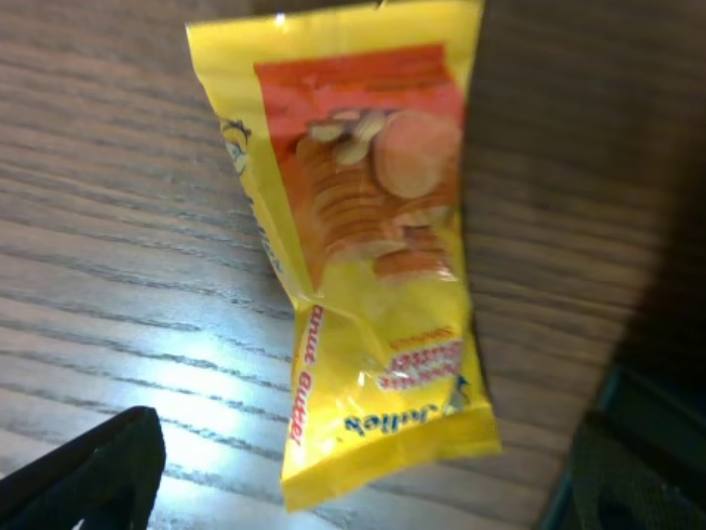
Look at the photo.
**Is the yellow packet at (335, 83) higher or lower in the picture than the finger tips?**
higher

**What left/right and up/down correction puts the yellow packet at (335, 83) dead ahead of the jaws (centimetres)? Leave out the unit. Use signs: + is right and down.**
-0.5, -6.1

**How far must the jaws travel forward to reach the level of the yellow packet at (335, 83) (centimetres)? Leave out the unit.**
4.2

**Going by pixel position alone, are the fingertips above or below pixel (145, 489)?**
above

